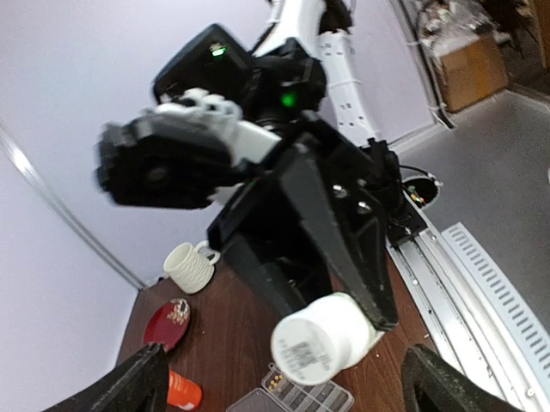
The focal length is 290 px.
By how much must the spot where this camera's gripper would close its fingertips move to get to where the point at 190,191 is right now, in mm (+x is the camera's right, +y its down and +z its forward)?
(-40, -63, 25)

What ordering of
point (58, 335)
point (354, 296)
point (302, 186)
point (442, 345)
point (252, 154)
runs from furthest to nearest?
point (58, 335), point (442, 345), point (252, 154), point (302, 186), point (354, 296)

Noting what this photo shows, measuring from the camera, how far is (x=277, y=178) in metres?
0.138

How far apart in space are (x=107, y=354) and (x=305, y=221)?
0.785 m

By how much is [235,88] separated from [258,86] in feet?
0.064

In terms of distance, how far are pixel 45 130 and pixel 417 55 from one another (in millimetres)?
952

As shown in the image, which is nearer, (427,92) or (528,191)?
(528,191)

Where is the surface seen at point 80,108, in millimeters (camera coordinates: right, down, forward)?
(-498, -261, 560)

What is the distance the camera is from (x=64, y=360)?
1.615ft

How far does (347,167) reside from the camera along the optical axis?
151 millimetres

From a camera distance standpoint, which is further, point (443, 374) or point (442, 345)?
point (442, 345)

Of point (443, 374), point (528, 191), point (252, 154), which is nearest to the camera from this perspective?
point (443, 374)

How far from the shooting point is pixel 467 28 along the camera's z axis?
538 mm

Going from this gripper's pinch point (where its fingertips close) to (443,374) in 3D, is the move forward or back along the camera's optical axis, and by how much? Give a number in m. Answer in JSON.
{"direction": "back", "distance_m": 0.024}

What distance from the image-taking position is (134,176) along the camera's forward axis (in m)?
0.095

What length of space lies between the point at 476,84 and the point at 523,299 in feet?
1.900

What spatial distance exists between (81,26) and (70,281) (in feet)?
2.130

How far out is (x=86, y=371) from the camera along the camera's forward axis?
531 millimetres

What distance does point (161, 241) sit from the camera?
2.607 ft

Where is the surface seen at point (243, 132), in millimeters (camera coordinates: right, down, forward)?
(-20, -41, 141)

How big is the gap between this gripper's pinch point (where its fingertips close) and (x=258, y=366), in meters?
0.374

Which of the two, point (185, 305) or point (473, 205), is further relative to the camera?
point (185, 305)

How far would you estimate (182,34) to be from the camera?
504mm

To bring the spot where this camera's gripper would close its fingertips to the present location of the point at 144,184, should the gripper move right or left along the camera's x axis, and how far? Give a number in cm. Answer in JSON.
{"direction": "left", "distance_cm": 5.4}

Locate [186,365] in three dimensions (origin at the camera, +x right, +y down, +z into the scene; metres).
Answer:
(-0.187, 0.290, 0.486)

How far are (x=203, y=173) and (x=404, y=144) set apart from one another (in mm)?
647

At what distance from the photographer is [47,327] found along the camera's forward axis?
50.0 centimetres
